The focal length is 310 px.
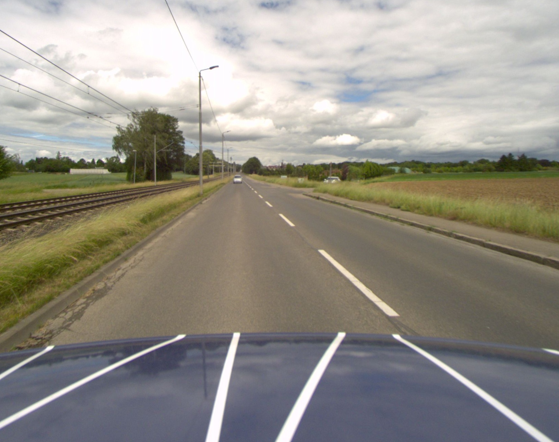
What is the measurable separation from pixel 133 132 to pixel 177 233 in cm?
6542

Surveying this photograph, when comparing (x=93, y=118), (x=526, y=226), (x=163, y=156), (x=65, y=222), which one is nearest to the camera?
(x=526, y=226)

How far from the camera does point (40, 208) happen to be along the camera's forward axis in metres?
14.6

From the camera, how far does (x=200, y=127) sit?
20752 millimetres

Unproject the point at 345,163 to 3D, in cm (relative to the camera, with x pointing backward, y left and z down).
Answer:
(-6799, -1359, -1257)

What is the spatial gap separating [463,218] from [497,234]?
1655mm

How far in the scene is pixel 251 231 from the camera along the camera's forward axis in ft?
30.2

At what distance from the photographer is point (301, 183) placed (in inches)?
1619

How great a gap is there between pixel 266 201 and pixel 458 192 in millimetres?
27767

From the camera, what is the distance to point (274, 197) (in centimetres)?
2187

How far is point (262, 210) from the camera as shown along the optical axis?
1427 cm

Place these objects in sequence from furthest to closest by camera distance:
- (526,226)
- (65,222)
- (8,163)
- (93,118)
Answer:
1. (8,163)
2. (93,118)
3. (65,222)
4. (526,226)

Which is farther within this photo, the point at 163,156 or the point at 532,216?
the point at 163,156

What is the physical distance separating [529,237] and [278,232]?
608 centimetres

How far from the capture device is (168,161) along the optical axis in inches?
2928

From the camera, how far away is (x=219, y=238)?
27.0 feet

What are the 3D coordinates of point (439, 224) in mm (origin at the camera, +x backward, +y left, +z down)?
(-10813, -4969, 52)

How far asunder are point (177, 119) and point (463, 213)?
70.8m

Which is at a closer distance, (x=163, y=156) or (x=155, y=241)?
(x=155, y=241)

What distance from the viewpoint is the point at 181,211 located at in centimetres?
1267

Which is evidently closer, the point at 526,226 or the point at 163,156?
the point at 526,226

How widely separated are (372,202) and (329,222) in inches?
277

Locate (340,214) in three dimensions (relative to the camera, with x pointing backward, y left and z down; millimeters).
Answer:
(-13862, -2460, -342)
